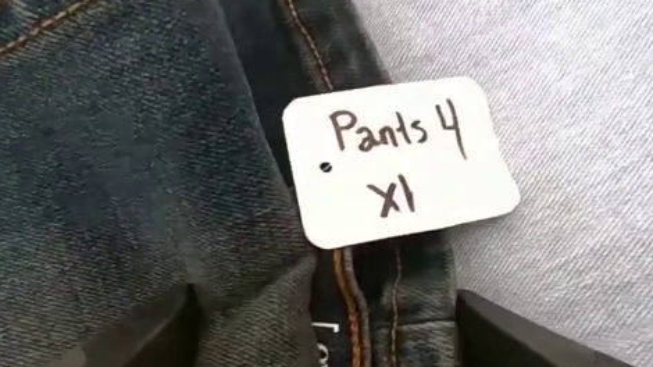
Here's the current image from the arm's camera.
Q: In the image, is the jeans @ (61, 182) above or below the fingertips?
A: above
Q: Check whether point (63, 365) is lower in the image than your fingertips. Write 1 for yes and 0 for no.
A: 1
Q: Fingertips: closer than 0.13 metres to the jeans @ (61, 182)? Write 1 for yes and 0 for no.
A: 1
